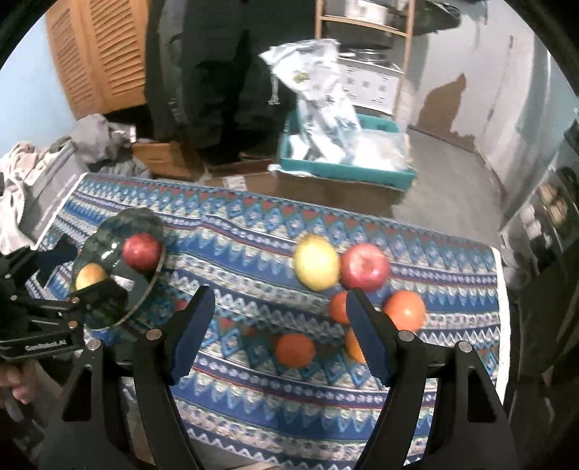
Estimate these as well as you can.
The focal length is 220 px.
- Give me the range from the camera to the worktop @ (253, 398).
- 8.9 inches
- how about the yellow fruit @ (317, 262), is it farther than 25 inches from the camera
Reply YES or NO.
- NO
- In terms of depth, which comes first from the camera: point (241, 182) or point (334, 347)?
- point (334, 347)
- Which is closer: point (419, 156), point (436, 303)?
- point (436, 303)
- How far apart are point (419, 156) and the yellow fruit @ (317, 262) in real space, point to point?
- 50.5 inches
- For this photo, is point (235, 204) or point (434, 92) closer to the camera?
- point (235, 204)
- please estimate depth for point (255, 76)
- 19.9 inches
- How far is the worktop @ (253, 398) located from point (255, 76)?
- 27.6 inches
